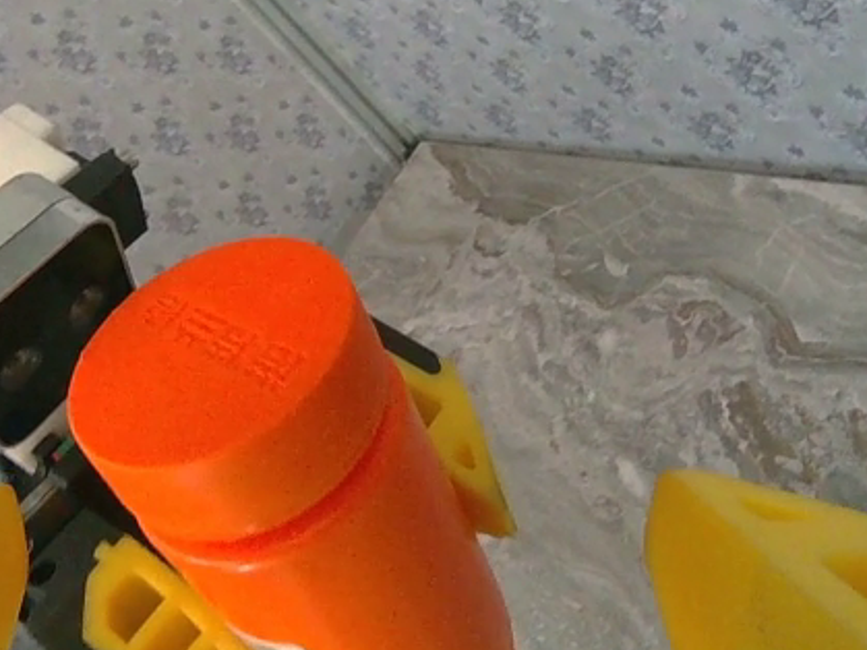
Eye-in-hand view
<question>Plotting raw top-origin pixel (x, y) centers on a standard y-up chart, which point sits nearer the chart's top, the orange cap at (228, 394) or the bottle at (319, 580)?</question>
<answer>the bottle</answer>
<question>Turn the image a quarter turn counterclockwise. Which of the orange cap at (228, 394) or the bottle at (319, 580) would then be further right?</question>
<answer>the bottle</answer>
